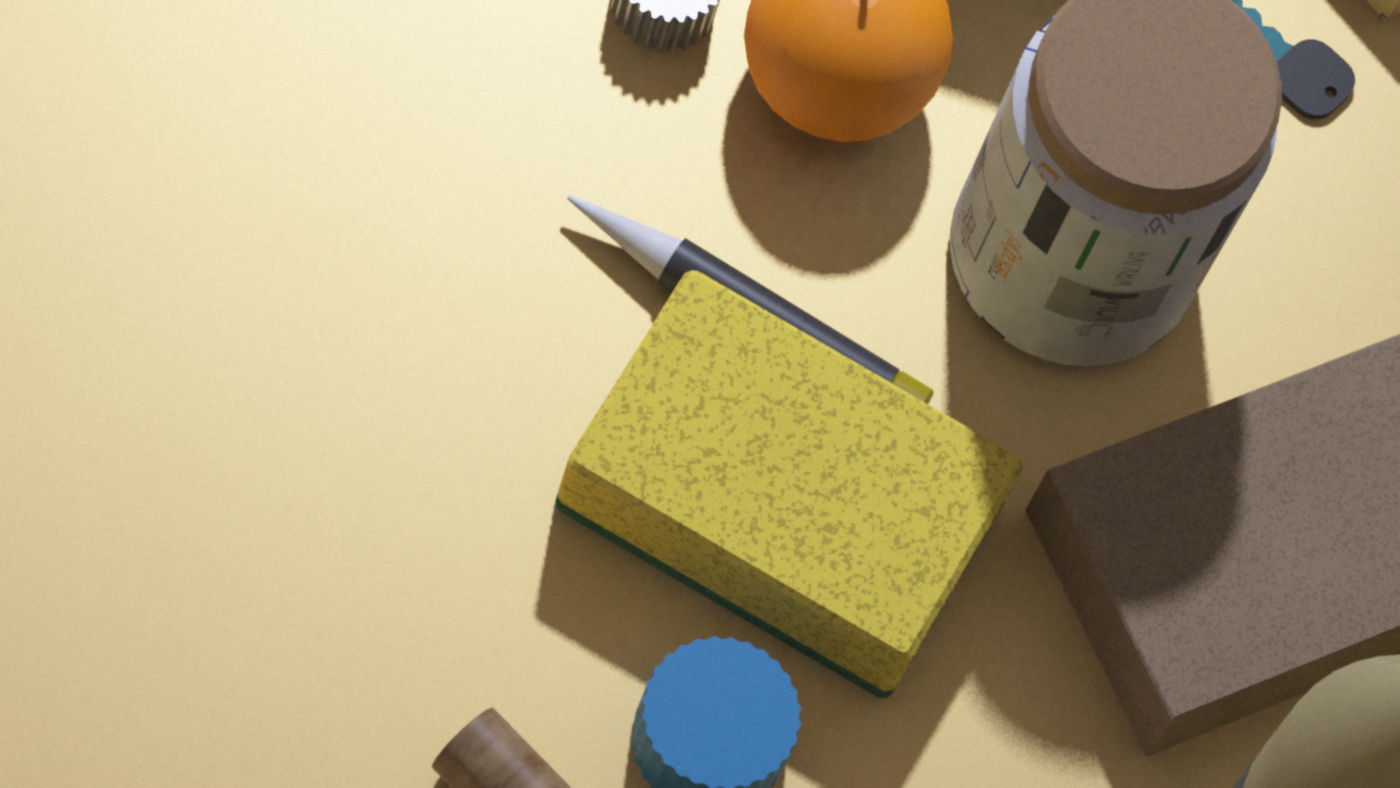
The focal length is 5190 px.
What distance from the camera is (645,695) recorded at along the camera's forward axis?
148.6 cm

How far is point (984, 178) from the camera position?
5.003 feet

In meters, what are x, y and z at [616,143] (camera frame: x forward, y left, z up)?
(1.579, 0.025, 0.076)

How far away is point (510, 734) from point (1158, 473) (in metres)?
0.208

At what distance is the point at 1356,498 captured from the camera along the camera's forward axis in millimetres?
1531

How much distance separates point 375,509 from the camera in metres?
1.524

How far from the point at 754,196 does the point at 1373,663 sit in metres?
0.316

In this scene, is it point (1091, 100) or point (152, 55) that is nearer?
point (1091, 100)

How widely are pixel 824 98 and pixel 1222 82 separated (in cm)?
13.3

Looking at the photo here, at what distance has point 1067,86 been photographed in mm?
1468

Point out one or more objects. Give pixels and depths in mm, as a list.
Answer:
- key (1307, 71): 1618 mm
- sponge (786, 483): 1505 mm

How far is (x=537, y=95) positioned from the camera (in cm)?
158.2

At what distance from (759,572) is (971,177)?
14.3 cm

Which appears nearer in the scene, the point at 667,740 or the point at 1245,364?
the point at 667,740

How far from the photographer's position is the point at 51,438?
4.980 feet

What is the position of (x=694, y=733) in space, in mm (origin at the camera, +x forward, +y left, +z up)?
(1484, 2, -97)

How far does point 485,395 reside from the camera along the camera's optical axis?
1542 mm
